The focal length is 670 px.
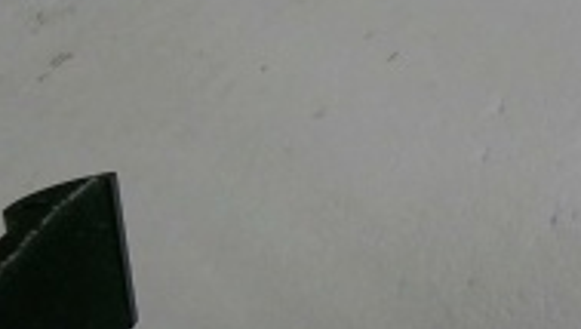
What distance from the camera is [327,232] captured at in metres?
0.182

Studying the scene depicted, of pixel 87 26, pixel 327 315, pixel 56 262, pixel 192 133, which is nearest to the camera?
pixel 56 262

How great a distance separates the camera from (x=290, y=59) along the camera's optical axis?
0.231 metres

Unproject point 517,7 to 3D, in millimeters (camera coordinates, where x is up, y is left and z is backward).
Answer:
(53, -78, -220)

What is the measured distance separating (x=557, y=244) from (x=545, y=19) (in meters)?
0.087

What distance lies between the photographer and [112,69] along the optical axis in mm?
252

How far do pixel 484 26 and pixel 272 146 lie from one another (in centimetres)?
8.2

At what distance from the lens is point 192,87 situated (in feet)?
0.768

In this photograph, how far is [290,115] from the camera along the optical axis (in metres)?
0.214

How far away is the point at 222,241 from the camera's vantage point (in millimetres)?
189

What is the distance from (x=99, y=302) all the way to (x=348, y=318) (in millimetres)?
88

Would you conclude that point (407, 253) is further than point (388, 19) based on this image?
No

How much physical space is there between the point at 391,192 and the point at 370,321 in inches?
1.55

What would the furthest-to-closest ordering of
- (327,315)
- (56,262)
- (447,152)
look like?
(447,152), (327,315), (56,262)

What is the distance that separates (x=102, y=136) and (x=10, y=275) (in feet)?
0.534

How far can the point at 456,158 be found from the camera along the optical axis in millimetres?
187

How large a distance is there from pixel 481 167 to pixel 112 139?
0.120 meters

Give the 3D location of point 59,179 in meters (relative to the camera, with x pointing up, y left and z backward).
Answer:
(-0.005, 0.072, -0.221)

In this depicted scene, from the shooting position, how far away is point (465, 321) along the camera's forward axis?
15.5cm

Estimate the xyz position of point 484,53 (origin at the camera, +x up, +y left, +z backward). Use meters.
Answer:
(0.036, -0.063, -0.211)

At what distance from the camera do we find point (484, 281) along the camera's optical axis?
16.1 centimetres

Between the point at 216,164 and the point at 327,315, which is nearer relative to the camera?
the point at 327,315
